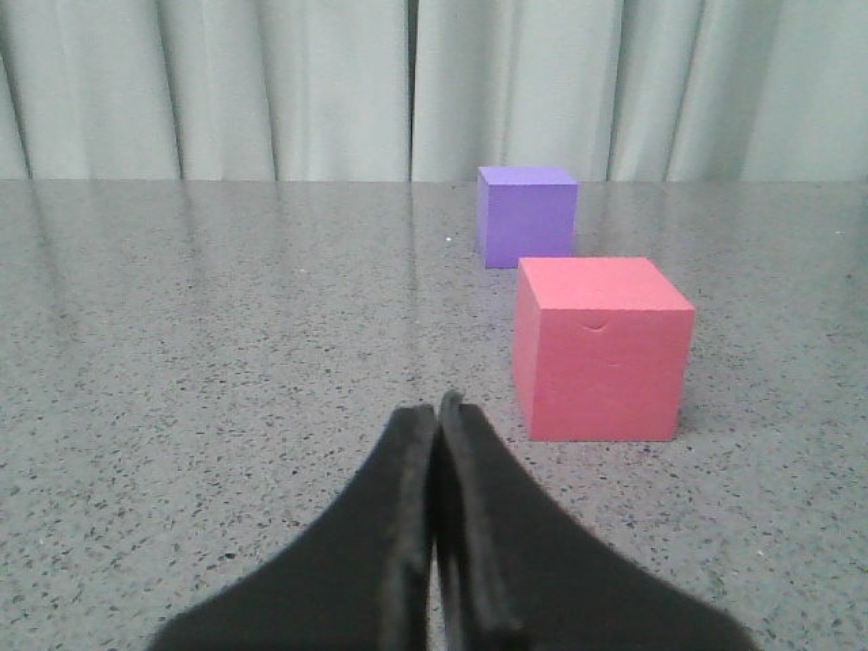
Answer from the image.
With one ping from a sonar on the camera, would it pick up the echo off the purple cube seen at (528, 214) after the one off the pink-red cube seen at (600, 347)?
[A] no
[B] yes
=> B
Suppose the image is mirrored top-to-bottom; is the pink-red cube seen at (600, 347) then positioned higher in it than the purple cube seen at (528, 214)?
[A] yes
[B] no
=> A
